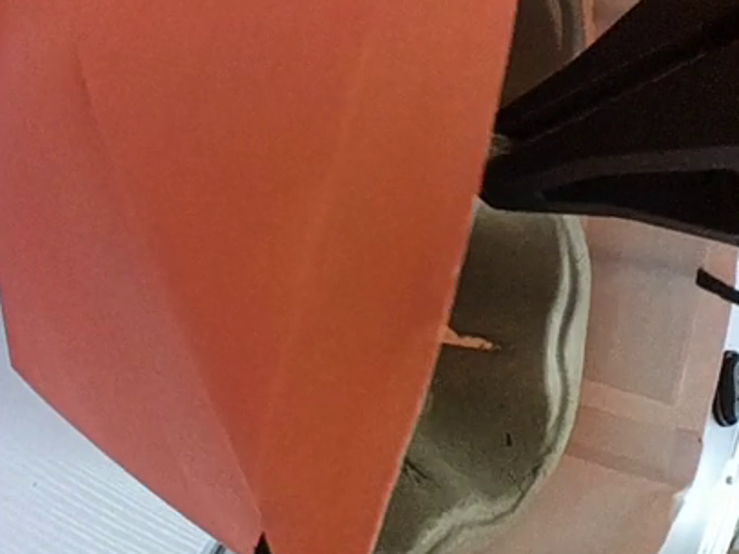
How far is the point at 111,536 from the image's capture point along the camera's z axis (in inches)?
12.13

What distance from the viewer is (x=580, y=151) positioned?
0.115 m

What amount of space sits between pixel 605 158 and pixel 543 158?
1.5 centimetres

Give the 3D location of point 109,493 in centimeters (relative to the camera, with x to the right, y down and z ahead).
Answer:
(-14.1, 12.4, 31.1)

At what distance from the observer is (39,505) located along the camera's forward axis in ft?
0.948

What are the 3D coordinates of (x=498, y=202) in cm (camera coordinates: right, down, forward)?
(3.0, -1.7, 14.1)

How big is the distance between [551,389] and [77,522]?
0.266 m

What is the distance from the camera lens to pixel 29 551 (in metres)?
0.283

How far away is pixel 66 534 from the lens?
0.295 m

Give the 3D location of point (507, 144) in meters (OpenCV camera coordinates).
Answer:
(0.031, -0.029, 0.132)

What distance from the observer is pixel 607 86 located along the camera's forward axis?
11.4 centimetres

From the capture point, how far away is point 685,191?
0.130 meters

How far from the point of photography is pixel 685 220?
130mm

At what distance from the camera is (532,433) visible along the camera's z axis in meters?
0.178

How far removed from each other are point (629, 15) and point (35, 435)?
1.068 ft

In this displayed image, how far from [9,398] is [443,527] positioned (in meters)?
0.249
